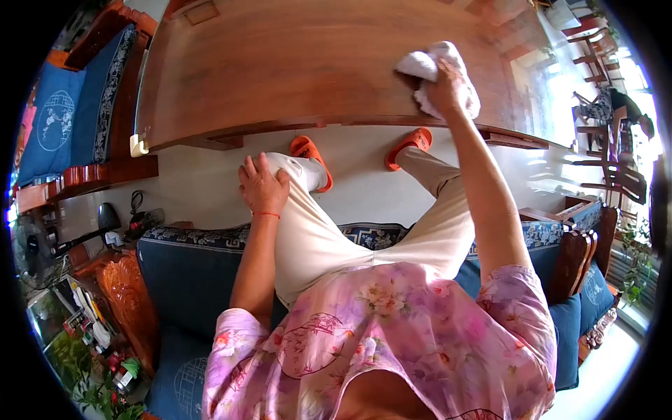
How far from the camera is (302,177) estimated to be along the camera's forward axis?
1.717ft

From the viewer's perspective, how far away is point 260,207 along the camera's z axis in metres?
0.40

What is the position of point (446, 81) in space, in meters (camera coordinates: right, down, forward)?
(0.201, -0.237, 0.317)

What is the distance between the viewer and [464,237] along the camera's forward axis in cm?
46.7

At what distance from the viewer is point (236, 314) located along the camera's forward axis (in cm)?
24.8

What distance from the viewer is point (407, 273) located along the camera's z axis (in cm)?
30.9

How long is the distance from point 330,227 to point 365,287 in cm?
20.2

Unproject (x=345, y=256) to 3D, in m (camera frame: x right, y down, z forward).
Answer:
(0.014, 0.105, 0.459)

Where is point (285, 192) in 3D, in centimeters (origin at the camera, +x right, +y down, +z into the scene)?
(-10.8, -3.2, 42.0)

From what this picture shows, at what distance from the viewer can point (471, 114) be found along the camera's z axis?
36.2 cm

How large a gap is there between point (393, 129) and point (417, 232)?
21.82 inches

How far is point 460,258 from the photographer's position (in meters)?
0.48

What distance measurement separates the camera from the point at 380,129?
882 mm

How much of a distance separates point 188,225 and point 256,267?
84.6 centimetres

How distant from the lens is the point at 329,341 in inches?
8.14
